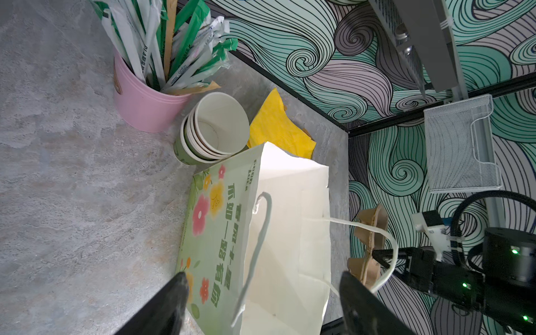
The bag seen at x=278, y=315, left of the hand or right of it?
right
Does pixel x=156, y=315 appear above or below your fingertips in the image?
below
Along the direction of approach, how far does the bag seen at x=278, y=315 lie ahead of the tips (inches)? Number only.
3.5
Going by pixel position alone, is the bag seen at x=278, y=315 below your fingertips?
yes
